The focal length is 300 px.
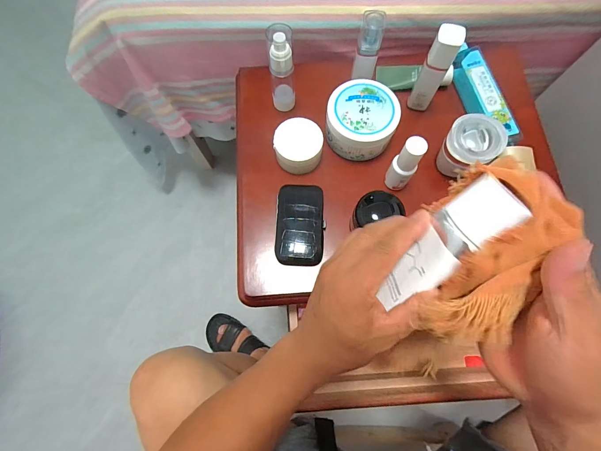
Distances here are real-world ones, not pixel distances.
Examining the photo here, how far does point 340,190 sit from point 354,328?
240mm

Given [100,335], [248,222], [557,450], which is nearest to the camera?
[557,450]

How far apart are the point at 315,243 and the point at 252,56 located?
0.36 metres

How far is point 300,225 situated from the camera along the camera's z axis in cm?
39.8

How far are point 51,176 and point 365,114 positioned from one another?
1.12 metres

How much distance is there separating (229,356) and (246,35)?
0.52 m

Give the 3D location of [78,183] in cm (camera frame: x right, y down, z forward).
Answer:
(-76.9, -14.6, 105.6)

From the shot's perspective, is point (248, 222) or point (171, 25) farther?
point (171, 25)

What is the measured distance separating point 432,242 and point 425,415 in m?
0.74

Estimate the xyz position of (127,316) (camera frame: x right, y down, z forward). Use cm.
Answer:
(-49.4, 26.0, 86.7)

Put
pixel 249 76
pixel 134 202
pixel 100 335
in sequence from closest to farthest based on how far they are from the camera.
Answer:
1. pixel 249 76
2. pixel 100 335
3. pixel 134 202

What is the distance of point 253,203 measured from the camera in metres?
0.42

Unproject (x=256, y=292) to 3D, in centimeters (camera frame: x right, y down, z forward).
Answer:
(-5.6, 8.6, 39.2)

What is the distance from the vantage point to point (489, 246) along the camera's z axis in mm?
215

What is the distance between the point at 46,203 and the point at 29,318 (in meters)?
0.37

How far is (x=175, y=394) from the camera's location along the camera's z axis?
0.34 metres

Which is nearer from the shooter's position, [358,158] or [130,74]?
[358,158]

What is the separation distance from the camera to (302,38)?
49.7 cm

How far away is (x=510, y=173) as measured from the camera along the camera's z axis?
216 millimetres

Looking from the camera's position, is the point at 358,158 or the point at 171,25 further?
the point at 171,25

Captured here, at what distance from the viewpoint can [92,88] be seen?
23.03 inches

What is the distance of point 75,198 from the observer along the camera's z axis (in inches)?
41.28

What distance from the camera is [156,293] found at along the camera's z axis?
0.88 m
